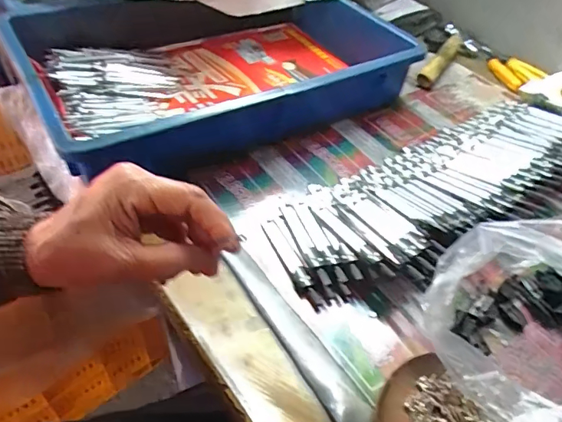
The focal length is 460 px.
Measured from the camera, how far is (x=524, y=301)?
0.389 metres

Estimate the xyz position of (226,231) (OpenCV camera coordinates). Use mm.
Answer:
(-33, 12, 282)

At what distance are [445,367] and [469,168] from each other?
8.66 inches

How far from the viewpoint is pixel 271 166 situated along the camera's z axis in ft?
1.635

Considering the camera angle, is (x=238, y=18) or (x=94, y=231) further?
(x=238, y=18)

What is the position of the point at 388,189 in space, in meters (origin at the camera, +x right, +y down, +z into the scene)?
(0.104, -0.020, 0.444)

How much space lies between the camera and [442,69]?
643 millimetres

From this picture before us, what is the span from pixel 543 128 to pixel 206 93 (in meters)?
0.403

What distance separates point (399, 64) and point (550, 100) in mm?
220

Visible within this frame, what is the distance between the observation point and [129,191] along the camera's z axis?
10.32 inches

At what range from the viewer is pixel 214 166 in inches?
18.98

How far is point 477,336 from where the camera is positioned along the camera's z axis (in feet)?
1.173

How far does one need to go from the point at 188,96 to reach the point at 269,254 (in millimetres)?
266

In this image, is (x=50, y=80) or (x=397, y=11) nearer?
(x=50, y=80)

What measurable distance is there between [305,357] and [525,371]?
0.169 meters

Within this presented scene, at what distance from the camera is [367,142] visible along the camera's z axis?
1.763ft

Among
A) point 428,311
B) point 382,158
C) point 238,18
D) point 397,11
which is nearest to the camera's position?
point 428,311

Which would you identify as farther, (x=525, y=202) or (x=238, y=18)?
(x=238, y=18)

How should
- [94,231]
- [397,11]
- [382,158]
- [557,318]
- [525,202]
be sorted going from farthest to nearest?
[397,11], [382,158], [525,202], [557,318], [94,231]

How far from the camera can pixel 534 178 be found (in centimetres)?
43.7

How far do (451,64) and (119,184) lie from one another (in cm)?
55.2

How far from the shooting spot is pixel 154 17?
2.011 ft

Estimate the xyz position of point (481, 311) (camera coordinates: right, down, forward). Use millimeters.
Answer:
(160, 80, 362)
